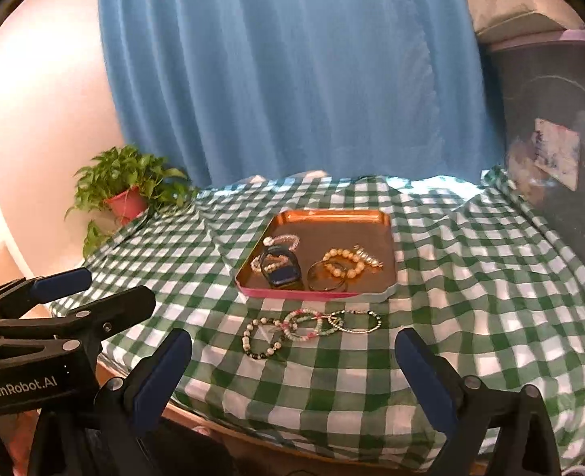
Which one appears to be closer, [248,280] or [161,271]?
[248,280]

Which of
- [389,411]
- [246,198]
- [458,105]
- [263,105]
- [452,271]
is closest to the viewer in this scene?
[389,411]

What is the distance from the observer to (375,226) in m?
0.49

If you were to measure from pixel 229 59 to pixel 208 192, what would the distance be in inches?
18.89

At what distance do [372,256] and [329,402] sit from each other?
0.852 ft

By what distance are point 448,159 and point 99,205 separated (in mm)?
1108

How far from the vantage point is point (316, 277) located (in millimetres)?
387

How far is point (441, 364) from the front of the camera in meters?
0.07

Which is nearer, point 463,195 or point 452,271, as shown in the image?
point 452,271

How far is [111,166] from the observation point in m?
0.64

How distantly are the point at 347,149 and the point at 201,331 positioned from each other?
0.56 m

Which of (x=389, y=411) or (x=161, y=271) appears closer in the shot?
(x=389, y=411)

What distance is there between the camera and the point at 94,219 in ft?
2.33

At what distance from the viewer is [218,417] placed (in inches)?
9.11

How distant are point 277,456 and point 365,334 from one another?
1.869 ft

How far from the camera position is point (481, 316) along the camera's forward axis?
0.23 m

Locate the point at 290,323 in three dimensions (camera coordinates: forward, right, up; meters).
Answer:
(0.307, -0.003, -0.109)

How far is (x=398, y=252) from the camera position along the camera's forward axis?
403 millimetres

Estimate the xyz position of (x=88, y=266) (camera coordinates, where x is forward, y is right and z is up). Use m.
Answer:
(0.580, -0.637, -0.073)

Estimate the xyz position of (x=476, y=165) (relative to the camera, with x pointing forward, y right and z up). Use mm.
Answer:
(505, 481, 202)

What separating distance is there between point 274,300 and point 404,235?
27.2cm

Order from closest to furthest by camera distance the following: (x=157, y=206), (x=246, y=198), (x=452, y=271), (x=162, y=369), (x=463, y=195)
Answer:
(x=162, y=369)
(x=452, y=271)
(x=463, y=195)
(x=246, y=198)
(x=157, y=206)

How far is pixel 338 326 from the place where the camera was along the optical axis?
0.29 metres
